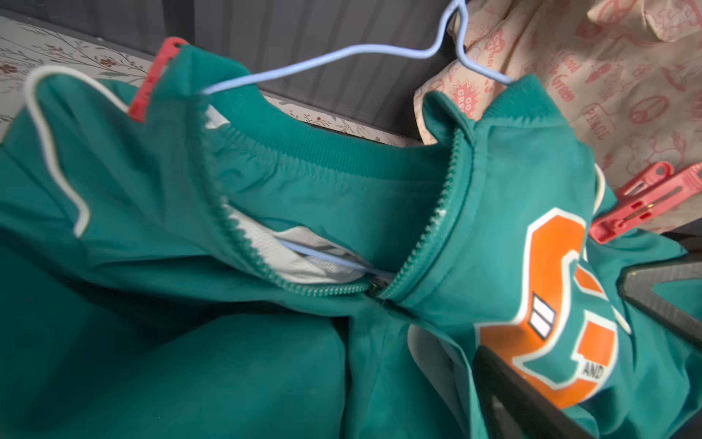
Depth reading at the spot at pixel (634, 133) (cm)? Number only.

28.7

Which lies at the greater depth: the spot at pixel (148, 257) or the spot at pixel (333, 30)?

spot at pixel (333, 30)

How far is the spot at pixel (557, 259) from me, looking through this camera (cm)? Number only.

10.6

Of the spot at pixel (584, 175) and the spot at pixel (111, 29), which is a longer way from the camera?

spot at pixel (111, 29)

Looking at this photo, what's the depth of the spot at pixel (561, 139) (cm)? Number only.

11.5

